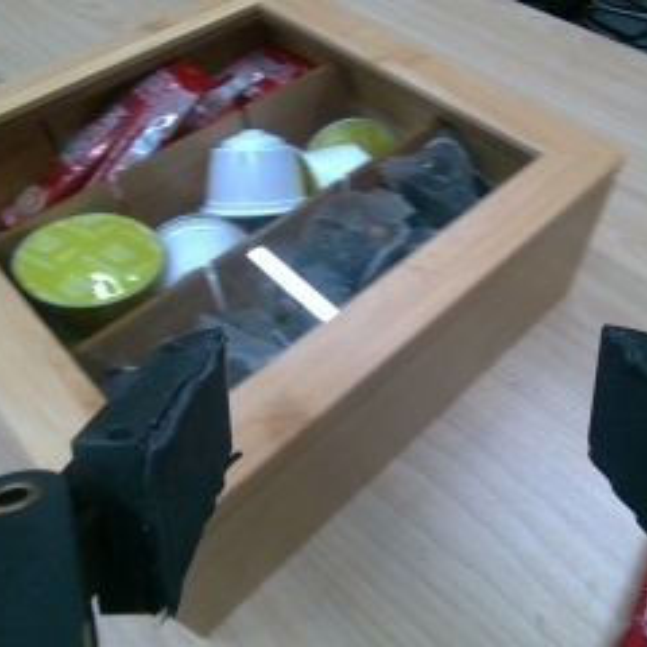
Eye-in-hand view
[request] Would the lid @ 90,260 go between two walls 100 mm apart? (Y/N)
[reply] Y.
